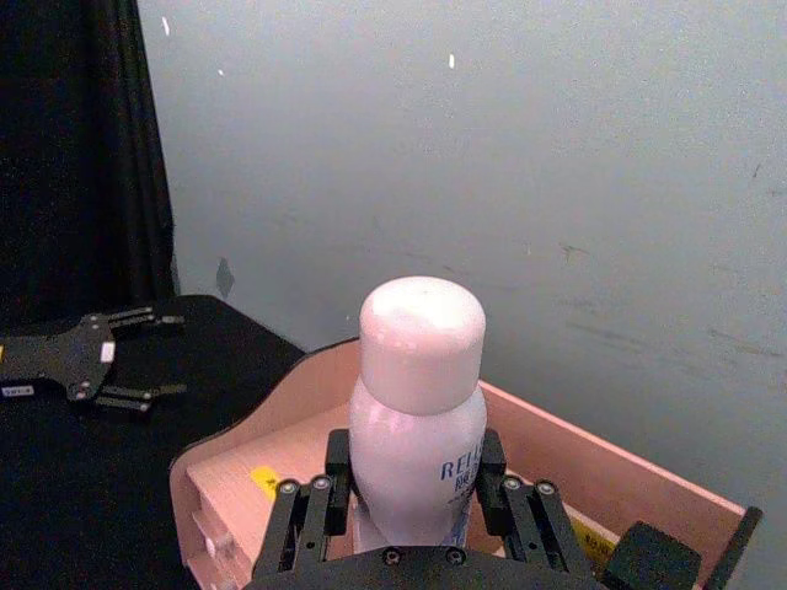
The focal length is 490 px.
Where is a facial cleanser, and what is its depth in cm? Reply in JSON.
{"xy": [417, 430], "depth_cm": 12.4}
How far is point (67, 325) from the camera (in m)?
0.749
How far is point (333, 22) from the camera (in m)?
0.508
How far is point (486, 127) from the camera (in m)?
0.405
